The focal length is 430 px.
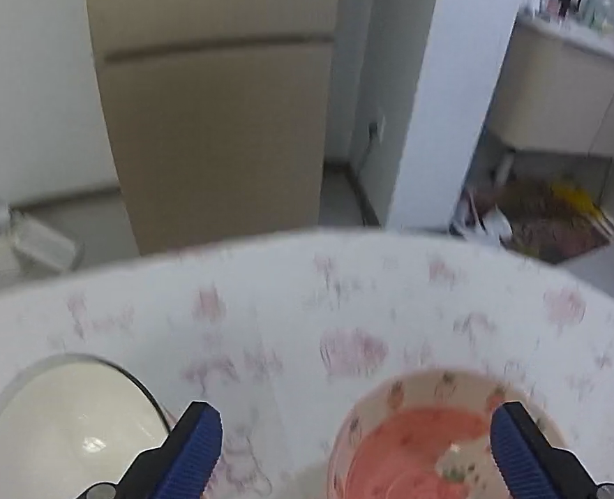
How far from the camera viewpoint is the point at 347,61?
4.595 ft

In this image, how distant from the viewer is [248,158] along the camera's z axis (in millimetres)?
1014

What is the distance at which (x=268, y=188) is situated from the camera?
1.089 m

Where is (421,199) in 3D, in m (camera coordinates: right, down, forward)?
(0.359, -0.164, 1.326)

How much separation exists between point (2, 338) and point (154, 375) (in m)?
0.146

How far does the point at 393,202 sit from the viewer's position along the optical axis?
1310mm

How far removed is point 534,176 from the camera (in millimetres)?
1838

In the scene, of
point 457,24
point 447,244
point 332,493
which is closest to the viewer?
point 332,493

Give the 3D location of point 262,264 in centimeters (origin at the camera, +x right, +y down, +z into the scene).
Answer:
(-3.6, 1.2, 34.5)

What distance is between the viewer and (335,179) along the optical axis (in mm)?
1680

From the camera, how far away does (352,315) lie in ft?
1.022

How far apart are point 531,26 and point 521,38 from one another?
5.0 centimetres

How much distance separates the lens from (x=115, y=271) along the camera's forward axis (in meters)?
0.332

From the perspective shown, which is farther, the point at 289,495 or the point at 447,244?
the point at 447,244

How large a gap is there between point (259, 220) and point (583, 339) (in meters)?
0.939

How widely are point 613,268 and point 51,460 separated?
6.138 ft

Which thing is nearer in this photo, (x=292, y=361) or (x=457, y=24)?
(x=292, y=361)
